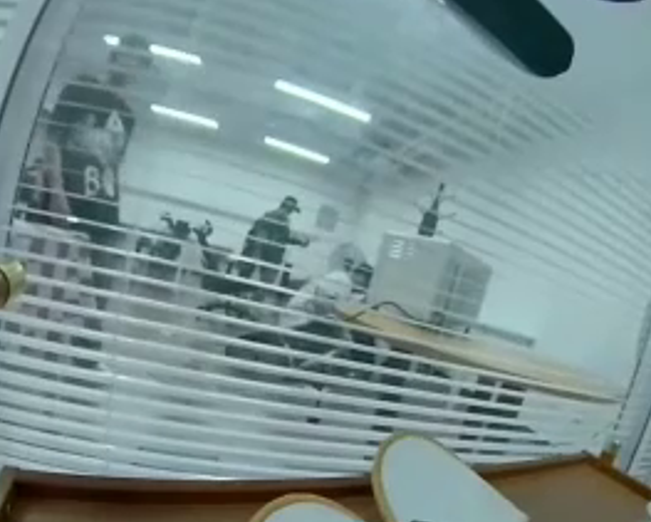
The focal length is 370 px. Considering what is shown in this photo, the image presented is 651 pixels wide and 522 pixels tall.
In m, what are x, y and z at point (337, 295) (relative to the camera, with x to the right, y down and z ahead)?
(0.014, 0.040, 0.440)

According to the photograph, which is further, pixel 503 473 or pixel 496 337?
pixel 496 337

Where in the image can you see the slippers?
(446, 488)

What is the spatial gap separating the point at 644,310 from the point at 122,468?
0.862 meters

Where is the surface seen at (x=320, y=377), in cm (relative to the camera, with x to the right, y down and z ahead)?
(-0.8, 13.8, 43.3)

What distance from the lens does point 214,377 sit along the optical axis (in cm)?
40.3

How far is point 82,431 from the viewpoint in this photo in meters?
0.369

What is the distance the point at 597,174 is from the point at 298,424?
0.573 metres

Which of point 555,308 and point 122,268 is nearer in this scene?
point 122,268

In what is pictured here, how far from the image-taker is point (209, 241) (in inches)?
16.05

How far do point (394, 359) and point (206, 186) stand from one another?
29.9cm

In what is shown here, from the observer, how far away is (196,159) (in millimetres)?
397

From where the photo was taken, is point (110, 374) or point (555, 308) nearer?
point (110, 374)

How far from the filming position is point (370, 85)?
421 mm

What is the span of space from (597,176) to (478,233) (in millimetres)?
240

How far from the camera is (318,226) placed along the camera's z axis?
0.431m

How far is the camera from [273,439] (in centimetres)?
41.7

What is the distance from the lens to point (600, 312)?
1.711ft
